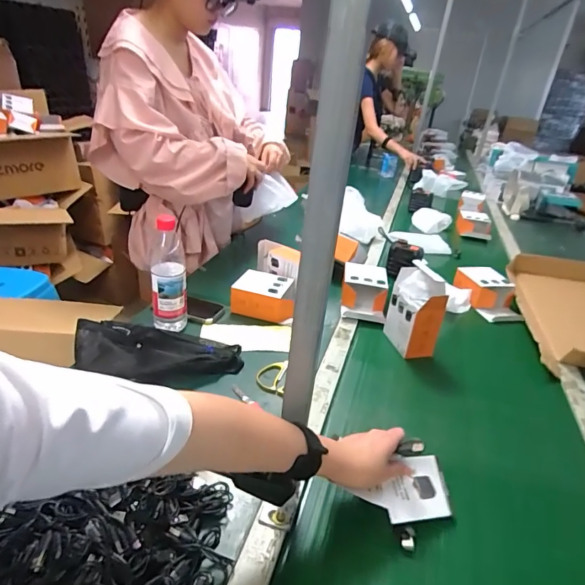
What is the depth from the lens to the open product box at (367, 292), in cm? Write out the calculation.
Edge pixels: (364, 264), (364, 321)
Actual size parallel to the image plane ≈ 13.5 cm
Apparent size = 321 - 264 = 57 px
Focal length ≈ 410 px
Depth = focal length × actual size / apparent size = 410 × 13.5 / 57 = 97.1 cm
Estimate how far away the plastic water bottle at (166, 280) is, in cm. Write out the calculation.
Edge pixels: (166, 213), (170, 331)
Actual size parallel to the image plane ≈ 22.3 cm
Apparent size = √((170 - 166)² + (331 - 213)²) = 118 px
Depth = focal length × actual size / apparent size = 410 × 22.3 / 118 = 77.5 cm
